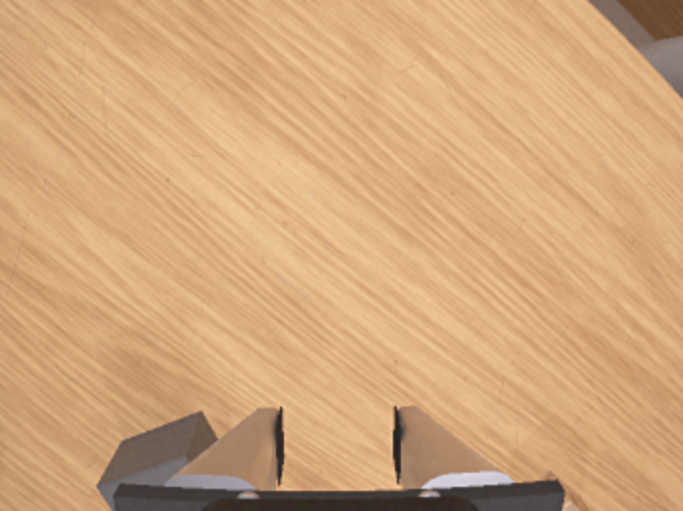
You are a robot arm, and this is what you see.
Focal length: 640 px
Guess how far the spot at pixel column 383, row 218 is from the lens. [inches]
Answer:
around 8.7in
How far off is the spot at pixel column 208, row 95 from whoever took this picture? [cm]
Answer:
around 20.9cm
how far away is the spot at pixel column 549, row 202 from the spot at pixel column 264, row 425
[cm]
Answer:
around 13.2cm
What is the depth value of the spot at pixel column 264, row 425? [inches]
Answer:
around 5.8in
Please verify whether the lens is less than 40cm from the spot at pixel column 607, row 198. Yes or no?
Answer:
yes
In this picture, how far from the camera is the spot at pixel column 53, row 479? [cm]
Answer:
around 23.8cm
